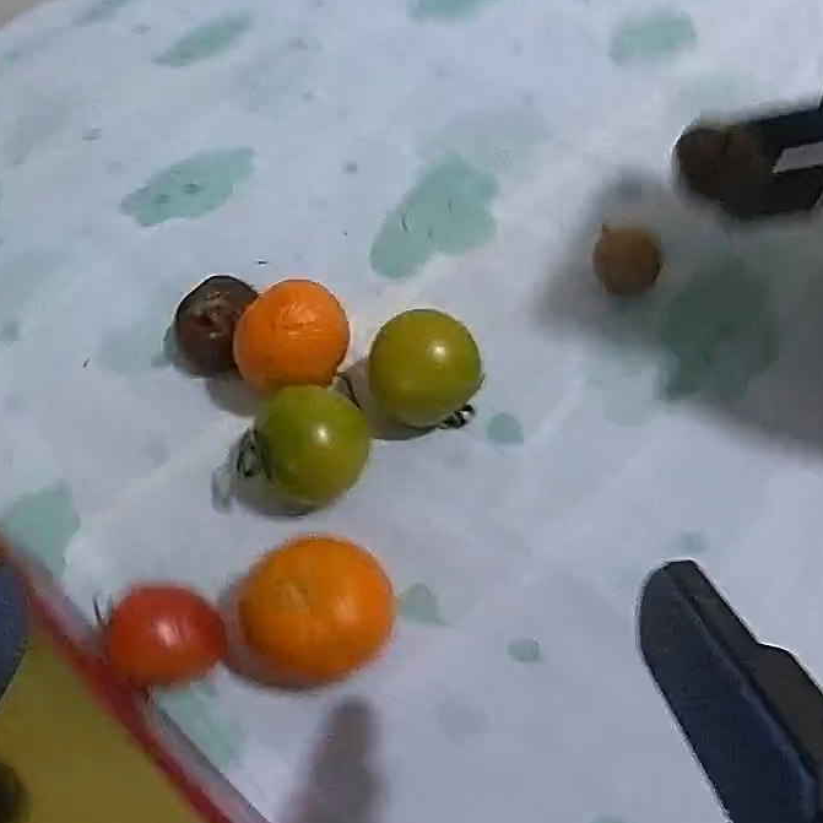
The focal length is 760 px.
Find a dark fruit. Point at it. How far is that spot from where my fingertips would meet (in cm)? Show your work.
Where the fingertips would meet: pixel (329, 543), depth ≈ 13.1 cm
Dark fruit: pixel (212, 321), depth ≈ 26.7 cm
Forward = object depth − fingertip depth = 26.7 − 13.1 = 13.6 cm
Right of the fingertips ≈ -4.2 cm
Down from the fingertips ≈ -4.4 cm
Straight-line distance = √(forward² + right² + down²) = √(13.6² + (-4.2)² + (-4.4)²) = 14.9 cm
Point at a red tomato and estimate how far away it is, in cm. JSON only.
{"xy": [163, 634], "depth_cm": 19.6}
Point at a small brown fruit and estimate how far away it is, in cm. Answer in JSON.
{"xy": [626, 256], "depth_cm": 25.0}
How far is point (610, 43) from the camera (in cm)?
36.1
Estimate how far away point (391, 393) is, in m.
0.232
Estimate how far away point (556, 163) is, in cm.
31.2
